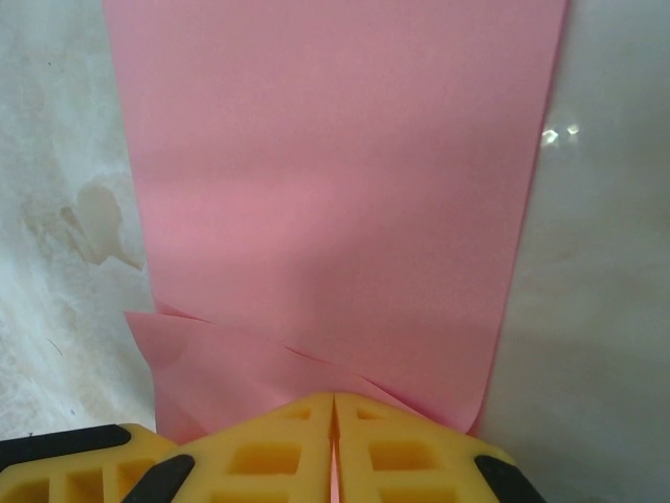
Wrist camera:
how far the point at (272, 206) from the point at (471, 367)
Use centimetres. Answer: Looks like 4.8 centimetres.
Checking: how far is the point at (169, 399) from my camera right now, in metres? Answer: I'd estimate 0.133 metres.
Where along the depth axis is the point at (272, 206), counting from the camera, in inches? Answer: I'd say 3.3 inches.
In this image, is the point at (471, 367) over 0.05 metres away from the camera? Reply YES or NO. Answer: YES
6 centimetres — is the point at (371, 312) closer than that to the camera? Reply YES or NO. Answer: NO
